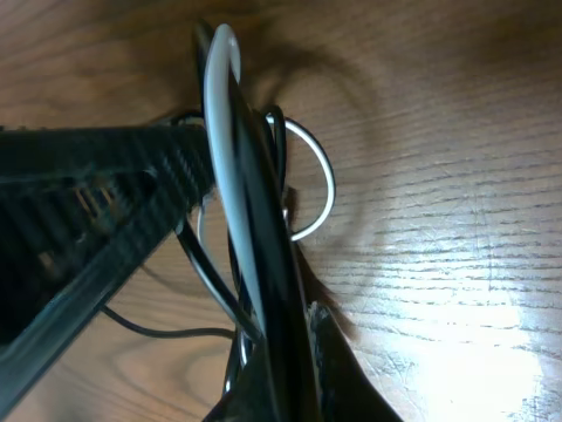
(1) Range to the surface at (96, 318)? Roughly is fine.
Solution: About 35 cm.
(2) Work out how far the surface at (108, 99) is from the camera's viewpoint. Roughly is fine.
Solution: About 25 cm.
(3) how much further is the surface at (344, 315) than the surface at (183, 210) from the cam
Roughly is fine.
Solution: About 10 cm.
